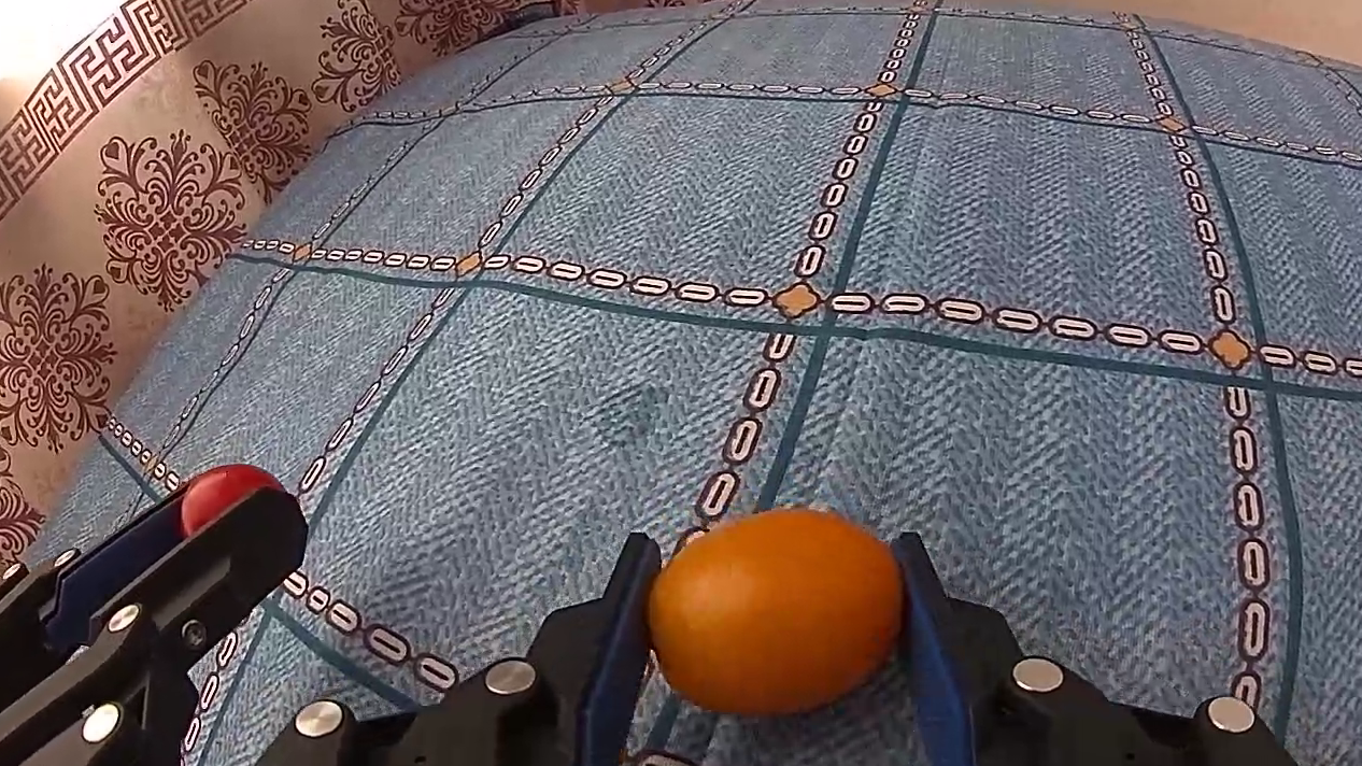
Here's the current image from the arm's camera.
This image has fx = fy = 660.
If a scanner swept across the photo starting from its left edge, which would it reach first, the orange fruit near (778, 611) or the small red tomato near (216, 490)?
the small red tomato
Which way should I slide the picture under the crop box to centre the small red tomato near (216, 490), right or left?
right
